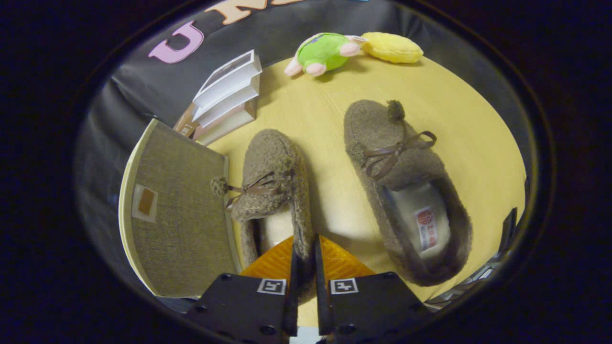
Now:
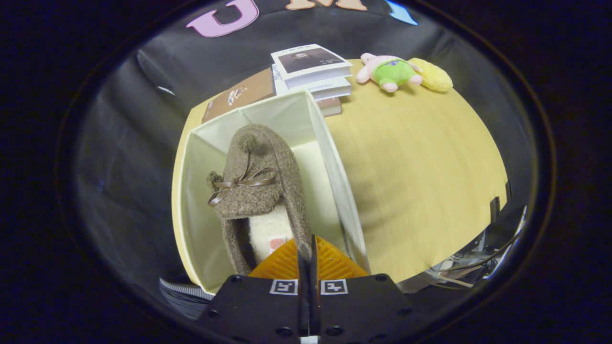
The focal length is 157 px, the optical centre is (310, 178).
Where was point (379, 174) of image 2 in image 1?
hidden
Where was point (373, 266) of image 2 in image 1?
hidden
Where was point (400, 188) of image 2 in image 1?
hidden
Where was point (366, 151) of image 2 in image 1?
hidden
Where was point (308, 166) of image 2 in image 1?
hidden
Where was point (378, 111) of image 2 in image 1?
[300, 104]
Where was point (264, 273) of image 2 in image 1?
on the gripper
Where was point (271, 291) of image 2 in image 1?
on the gripper
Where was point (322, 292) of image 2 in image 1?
on the gripper
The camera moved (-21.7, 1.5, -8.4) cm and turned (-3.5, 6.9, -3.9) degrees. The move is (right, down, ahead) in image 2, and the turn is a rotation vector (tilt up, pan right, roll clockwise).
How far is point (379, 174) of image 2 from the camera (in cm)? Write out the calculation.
Match in image 1: hidden, so can't triangulate
Depth ≈ 29.5 cm
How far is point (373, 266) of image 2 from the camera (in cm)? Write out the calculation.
Match in image 1: hidden, so can't triangulate
Depth ≈ 23.5 cm
